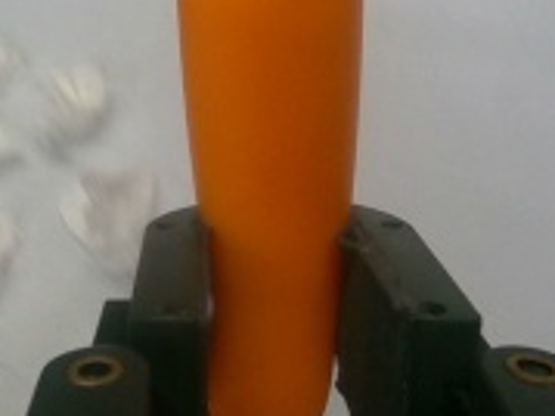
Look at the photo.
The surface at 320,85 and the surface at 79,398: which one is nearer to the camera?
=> The surface at 79,398, it seems.
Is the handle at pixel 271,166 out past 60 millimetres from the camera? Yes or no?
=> Yes
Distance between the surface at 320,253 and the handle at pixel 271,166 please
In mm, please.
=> I get 15 millimetres.
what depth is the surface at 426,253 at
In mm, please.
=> I'd estimate 92 millimetres.
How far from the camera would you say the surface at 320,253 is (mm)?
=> The depth is 97 millimetres.
